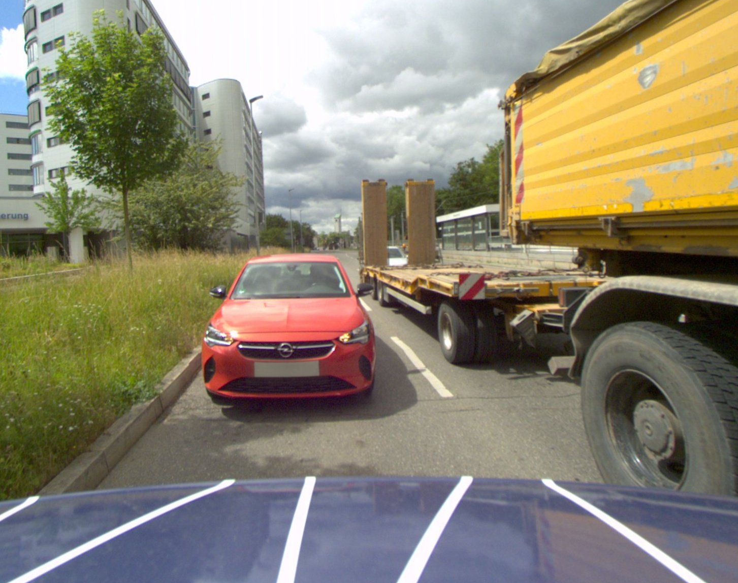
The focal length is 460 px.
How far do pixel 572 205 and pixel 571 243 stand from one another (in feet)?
1.01

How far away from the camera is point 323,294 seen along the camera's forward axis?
243 inches

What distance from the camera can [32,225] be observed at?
107 ft

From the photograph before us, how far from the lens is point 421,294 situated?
6.91 meters

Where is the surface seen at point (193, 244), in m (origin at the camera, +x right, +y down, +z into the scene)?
(-8.49, -2.23, 21.27)

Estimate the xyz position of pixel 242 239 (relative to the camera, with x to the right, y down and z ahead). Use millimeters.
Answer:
(-20274, -8174, 70374)

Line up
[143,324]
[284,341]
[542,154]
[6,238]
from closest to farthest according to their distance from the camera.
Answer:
[542,154], [284,341], [143,324], [6,238]

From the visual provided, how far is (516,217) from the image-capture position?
356 cm

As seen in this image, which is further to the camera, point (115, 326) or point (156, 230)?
point (156, 230)

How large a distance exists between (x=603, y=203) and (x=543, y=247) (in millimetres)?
732

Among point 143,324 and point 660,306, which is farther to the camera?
point 143,324

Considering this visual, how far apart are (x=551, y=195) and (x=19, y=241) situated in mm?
47957

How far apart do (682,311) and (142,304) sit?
7.12 meters

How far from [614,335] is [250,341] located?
2787 mm

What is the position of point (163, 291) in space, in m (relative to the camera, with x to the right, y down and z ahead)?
(-3.59, 0.01, 7.66)

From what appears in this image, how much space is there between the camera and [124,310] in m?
6.87

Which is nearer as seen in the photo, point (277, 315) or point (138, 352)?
point (277, 315)

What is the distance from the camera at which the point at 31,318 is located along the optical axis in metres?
5.51

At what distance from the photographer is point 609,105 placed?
2.46 m

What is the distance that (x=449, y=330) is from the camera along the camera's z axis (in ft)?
19.1

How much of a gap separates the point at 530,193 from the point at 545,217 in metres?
0.29

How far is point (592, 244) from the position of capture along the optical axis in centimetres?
285

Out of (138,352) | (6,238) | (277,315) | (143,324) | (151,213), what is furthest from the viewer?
(6,238)
